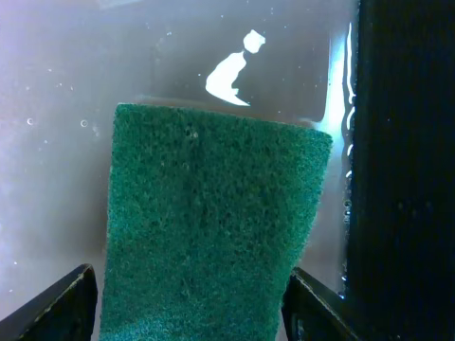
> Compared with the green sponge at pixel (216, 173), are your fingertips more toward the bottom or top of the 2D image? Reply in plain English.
The fingertips are closer to the bottom edge than the green sponge at pixel (216, 173).
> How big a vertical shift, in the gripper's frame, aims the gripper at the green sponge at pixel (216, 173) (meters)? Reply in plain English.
Nudge it 0.038 metres up.
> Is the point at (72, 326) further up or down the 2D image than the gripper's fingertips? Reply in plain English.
In the 2D image, the point at (72, 326) appears further down.
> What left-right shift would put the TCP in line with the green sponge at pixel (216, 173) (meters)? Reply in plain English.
Probably 0.007 metres right.
